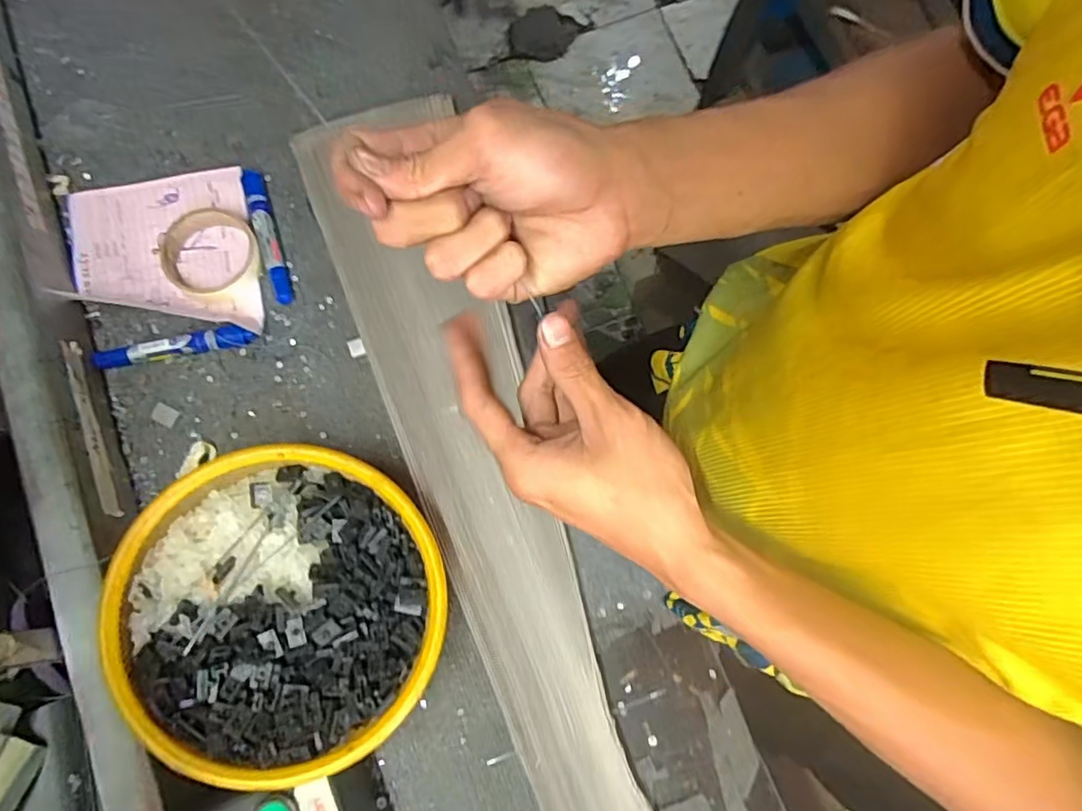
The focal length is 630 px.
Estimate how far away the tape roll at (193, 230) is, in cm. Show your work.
Opposite edges: (157, 250), (256, 250)
True span parallel to the image plane: about 9.0 cm
Span in the image = 256 - 157 = 99 px
Distance from the camera = focal length * true span / span in the image = 630 * 9.0 / 99 = 57.3 cm
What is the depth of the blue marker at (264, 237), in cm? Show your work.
Opposite edges: (249, 169), (285, 305)
True span parallel to the image plane: about 13.1 cm
Span in the image = sqrt((285 - 249)^2 + (305 - 169)^2) = 141 px
Distance from the camera = focal length * true span / span in the image = 630 * 13.1 / 141 = 58.5 cm
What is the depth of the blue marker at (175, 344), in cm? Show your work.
Opposite edges: (91, 359), (254, 332)
True span parallel to the image plane: about 14.8 cm
Span in the image = sqrt((254 - 91)^2 + (359 - 332)^2) = 165 px
Distance from the camera = focal length * true span / span in the image = 630 * 14.8 / 165 = 56.5 cm
